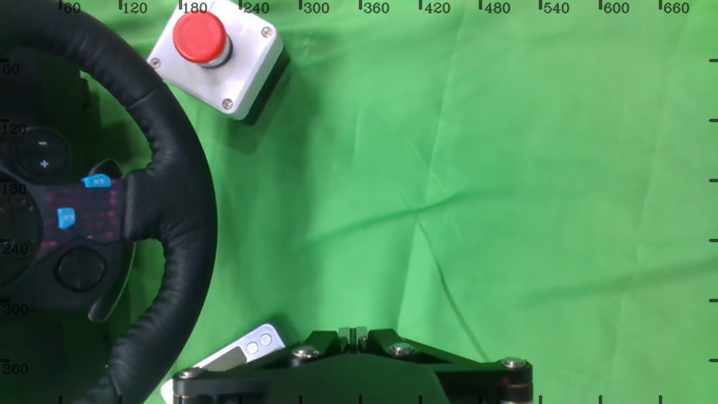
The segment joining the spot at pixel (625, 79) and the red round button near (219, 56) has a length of thirty-two centimetres.
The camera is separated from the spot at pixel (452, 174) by forty-two centimetres.
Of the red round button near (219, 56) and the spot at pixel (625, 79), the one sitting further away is the spot at pixel (625, 79).
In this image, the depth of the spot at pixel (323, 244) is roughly forty-two centimetres.
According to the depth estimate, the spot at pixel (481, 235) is forty-two centimetres from the camera.
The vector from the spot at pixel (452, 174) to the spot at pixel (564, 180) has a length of nine centimetres.
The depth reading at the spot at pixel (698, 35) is forty-two centimetres.
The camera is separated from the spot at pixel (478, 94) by forty-two centimetres.
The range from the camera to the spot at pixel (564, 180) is forty-two centimetres.
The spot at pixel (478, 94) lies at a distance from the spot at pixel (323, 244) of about eighteen centimetres.
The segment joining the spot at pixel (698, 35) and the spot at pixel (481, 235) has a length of twenty-four centimetres.
